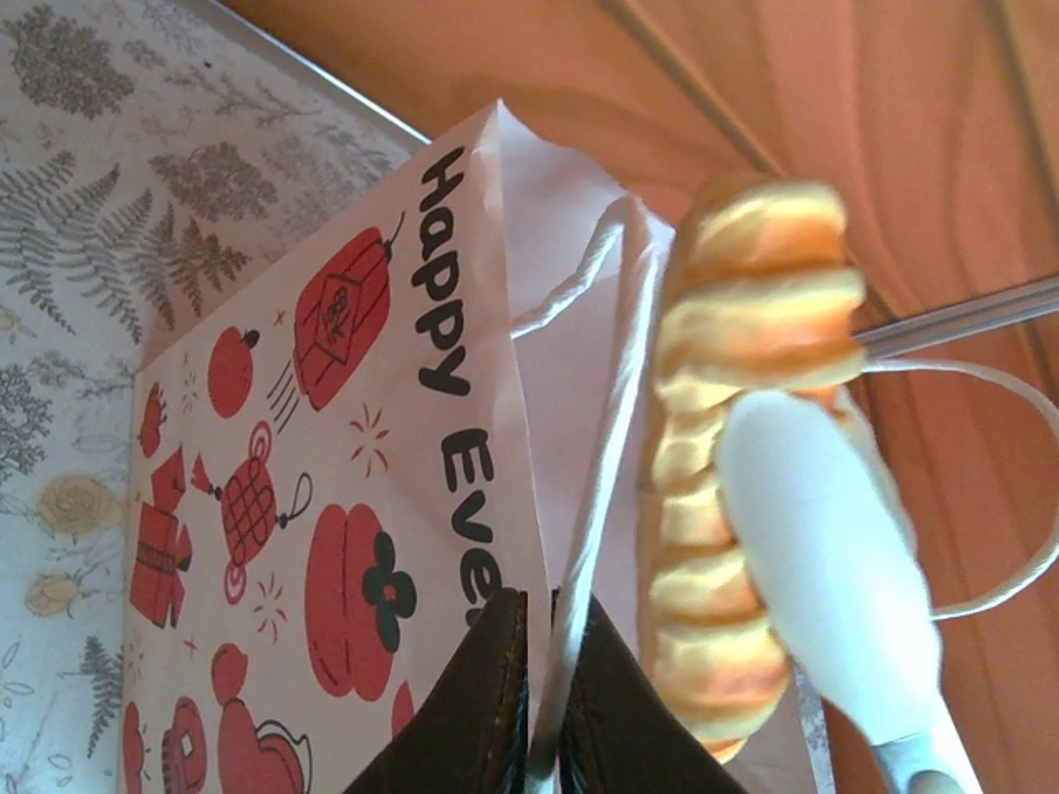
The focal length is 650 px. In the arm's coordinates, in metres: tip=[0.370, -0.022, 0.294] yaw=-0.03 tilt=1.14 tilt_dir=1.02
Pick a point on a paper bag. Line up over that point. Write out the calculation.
Paper bag: at (331, 414)
Going straight down, the gripper lands at: (42, 671)
Error right in the picture ~ 0.015 m
Error up in the picture ~ 0.068 m
Picture right, in the arm's axes = (cos(yaw), sin(yaw)) = (cos(-0.03), sin(-0.03)) = (1.000, -0.030)
Picture up, in the arm's axes = (-sin(yaw), cos(yaw)) = (0.030, 1.000)
Move = error right * picture right + error up * picture up = 0.015 * (1.000, -0.030) + 0.068 * (0.030, 1.000) = (0.017, 0.068) m
Target = tip + move = (0.370, -0.022) + (0.017, 0.068) = (0.387, 0.046) m
Length of the move = sqrt(0.017**2 + 0.068**2) = 0.070 m
Lined up before the move (within 0.02 m)? 0.070 >= 0.02, so no
